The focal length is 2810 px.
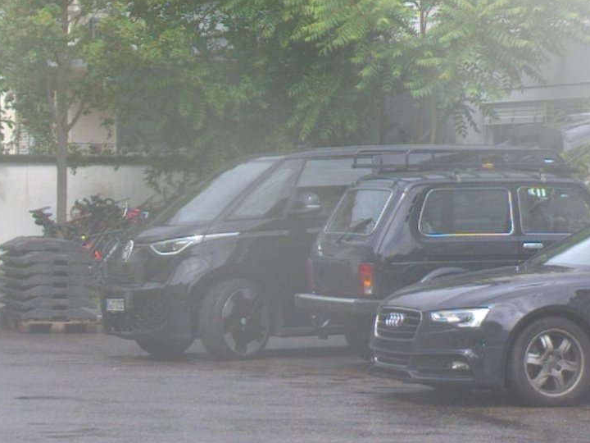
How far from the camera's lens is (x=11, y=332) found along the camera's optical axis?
28.8m

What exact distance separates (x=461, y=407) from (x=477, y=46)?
16.4 m

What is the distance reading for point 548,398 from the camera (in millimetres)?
19572

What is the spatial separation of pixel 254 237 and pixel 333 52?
44.2 ft

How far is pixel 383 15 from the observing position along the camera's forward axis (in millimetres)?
35464

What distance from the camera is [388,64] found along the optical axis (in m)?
37.7

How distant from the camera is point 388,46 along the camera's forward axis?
3553 centimetres

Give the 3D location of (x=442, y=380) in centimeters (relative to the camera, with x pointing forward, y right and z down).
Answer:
(1976, 104, 111)

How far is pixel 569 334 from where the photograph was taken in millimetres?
19588

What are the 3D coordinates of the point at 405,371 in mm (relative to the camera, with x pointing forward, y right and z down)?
(20435, 804, 1080)

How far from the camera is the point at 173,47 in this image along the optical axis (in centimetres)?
3704

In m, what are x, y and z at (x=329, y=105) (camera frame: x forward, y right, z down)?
(37.56, 0.47, -1.55)

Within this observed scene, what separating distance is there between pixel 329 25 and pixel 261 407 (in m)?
18.2

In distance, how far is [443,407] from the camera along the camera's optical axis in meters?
19.5

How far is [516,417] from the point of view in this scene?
64.3 ft
